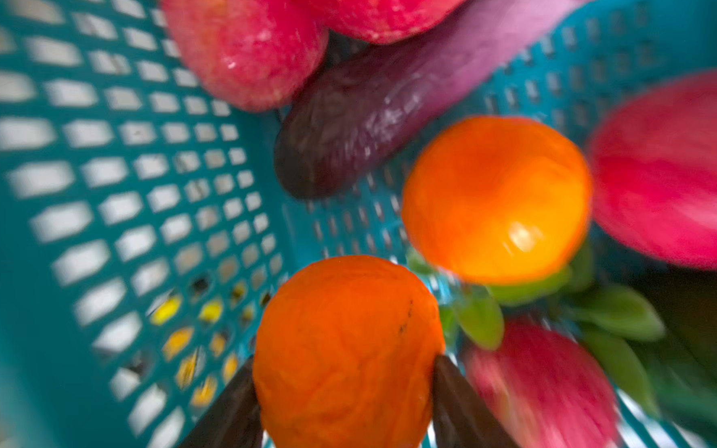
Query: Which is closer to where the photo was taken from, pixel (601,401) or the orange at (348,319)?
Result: The orange at (348,319) is closer.
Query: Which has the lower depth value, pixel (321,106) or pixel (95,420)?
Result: The nearer one is pixel (95,420).
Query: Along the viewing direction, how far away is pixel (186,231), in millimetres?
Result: That's 96 mm.
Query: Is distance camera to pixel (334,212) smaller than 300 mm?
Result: Yep.
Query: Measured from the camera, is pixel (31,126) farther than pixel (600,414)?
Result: Nope.
